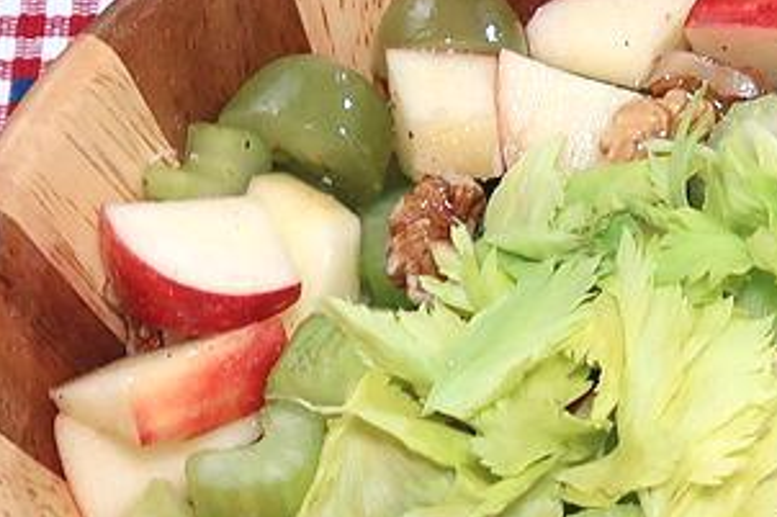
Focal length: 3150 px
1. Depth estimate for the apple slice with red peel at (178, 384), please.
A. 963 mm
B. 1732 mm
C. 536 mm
C
